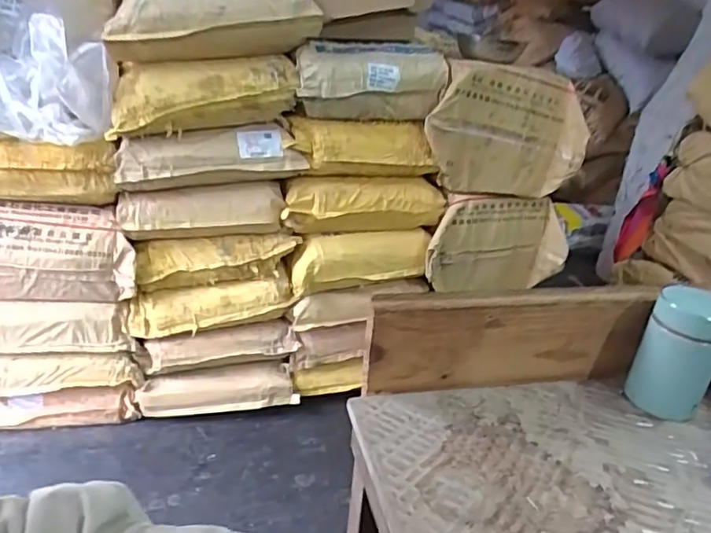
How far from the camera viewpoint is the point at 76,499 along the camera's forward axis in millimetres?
304

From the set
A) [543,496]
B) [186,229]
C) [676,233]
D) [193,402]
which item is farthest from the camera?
[676,233]

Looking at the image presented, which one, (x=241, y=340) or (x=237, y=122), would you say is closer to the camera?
(x=237, y=122)

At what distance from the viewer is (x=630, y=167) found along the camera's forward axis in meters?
2.299

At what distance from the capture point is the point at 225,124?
127.8 centimetres

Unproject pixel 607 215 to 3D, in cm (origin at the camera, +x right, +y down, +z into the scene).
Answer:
(109.3, -22.0, 244.6)

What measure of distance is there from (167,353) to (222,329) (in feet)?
0.492

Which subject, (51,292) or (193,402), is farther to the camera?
(193,402)

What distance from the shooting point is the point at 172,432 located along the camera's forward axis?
1.451 meters

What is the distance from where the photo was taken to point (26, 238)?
1.245 meters

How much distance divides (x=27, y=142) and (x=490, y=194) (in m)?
1.068

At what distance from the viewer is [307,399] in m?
1.554

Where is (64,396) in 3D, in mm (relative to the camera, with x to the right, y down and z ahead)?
(-717, 321, 1392)

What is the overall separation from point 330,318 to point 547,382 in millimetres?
968

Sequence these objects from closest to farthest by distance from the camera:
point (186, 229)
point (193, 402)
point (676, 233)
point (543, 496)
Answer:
point (543, 496) < point (186, 229) < point (193, 402) < point (676, 233)

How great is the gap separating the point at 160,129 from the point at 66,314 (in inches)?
19.83

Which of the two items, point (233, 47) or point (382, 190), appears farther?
point (382, 190)

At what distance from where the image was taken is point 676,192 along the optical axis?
6.517ft

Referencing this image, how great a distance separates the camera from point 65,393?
54.70 inches

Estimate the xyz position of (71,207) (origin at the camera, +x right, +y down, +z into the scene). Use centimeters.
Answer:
(-64.2, -13.2, 127.4)

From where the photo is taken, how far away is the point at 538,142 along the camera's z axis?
1.426 meters

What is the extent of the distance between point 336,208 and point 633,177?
144.6 cm

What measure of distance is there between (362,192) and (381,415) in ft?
3.210
